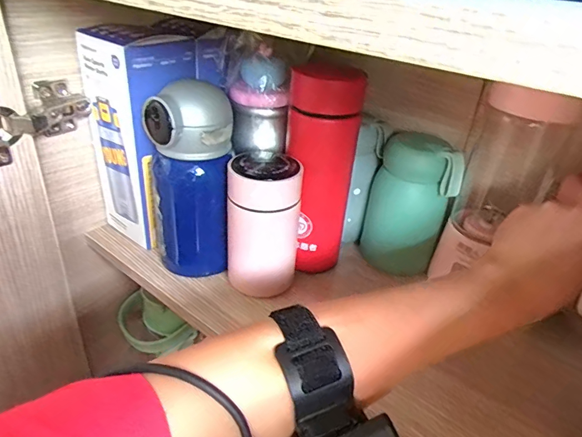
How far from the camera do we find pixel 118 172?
42.5 cm

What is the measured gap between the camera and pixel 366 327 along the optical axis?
0.253 metres

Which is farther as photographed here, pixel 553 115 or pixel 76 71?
pixel 76 71

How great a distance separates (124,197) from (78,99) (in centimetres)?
10.1

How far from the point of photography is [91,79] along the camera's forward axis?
39.4cm

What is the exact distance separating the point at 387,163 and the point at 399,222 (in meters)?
0.058

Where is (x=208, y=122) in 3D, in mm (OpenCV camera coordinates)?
(-68, -79, 353)

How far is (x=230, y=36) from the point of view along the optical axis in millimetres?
412

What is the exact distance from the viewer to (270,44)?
1.284 ft

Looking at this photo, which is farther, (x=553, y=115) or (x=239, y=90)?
(x=239, y=90)

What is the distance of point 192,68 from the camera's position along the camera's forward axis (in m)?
0.401

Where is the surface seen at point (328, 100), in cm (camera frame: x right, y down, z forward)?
(3.1, -9.8, 35.7)

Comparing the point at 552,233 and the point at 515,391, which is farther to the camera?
the point at 515,391

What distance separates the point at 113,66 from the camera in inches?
14.14

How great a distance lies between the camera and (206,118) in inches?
13.89

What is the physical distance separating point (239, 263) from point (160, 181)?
0.332 feet

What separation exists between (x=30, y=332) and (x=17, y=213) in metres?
0.131

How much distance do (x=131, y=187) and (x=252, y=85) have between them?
15.6 cm

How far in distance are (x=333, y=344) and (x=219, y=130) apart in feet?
0.670

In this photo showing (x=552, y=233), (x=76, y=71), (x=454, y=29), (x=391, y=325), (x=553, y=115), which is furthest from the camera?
(x=76, y=71)

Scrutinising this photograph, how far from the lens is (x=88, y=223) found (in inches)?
18.30

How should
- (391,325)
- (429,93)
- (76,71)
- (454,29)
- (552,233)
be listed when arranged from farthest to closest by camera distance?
(429,93) > (76,71) > (552,233) > (391,325) > (454,29)

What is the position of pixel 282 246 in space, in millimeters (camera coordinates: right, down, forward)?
(-8, 24, 374)
